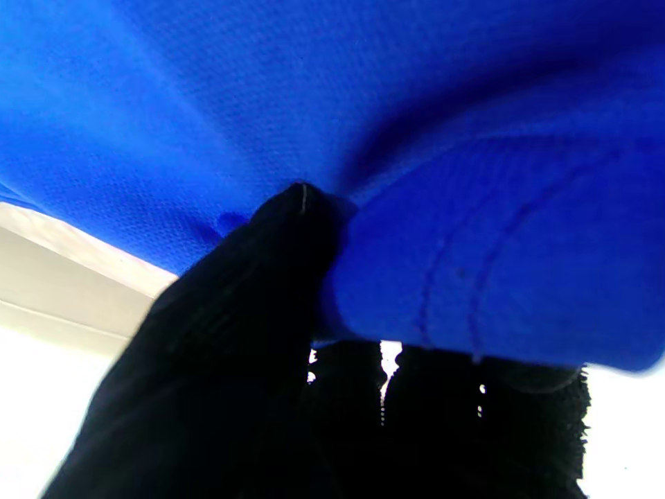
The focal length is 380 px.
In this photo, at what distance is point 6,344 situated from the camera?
0.281 meters

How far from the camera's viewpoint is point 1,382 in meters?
0.272

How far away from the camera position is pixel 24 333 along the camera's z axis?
28.6cm

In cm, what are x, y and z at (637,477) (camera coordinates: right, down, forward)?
(15.8, 11.9, 20.0)

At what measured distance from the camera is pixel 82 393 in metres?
0.278

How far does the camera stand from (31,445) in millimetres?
271

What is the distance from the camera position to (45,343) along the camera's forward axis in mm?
287

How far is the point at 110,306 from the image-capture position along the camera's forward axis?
1.016 ft

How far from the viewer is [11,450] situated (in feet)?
0.882

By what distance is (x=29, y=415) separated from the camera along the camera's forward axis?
27.0 cm
